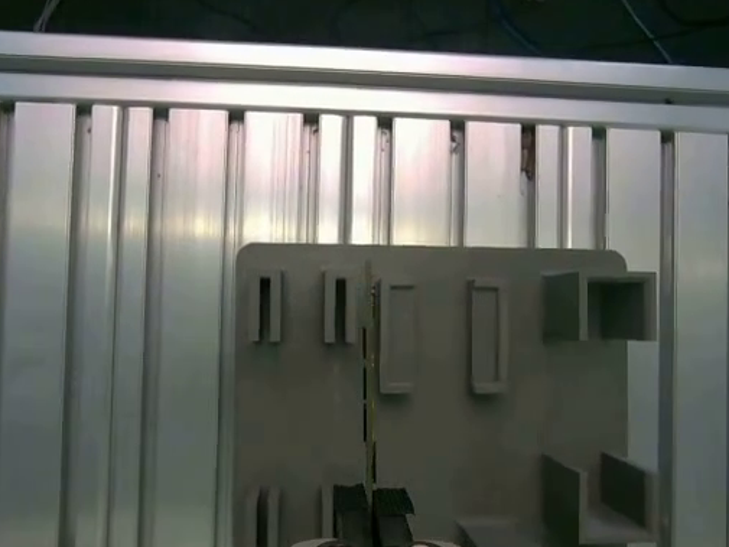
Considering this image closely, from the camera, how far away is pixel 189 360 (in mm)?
292

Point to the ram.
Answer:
[370,370]

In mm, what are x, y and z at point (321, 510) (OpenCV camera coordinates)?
(-22, 119, 283)

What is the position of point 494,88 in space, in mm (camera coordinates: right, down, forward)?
(72, -103, 325)

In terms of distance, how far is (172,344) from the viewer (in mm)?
292

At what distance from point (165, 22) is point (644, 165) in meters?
1.068

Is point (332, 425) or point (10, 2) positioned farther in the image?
point (10, 2)

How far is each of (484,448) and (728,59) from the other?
4.328ft

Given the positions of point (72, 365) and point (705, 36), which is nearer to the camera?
point (72, 365)

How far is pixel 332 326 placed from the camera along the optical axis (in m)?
0.285

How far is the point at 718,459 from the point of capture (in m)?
0.320

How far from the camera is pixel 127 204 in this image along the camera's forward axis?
0.295 m

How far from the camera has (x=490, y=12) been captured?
1.201m

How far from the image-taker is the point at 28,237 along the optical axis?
0.943ft

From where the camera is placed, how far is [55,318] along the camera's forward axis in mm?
286

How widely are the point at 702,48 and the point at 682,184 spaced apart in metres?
1.157

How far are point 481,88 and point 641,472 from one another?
214mm

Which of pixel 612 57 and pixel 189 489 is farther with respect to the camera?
pixel 612 57
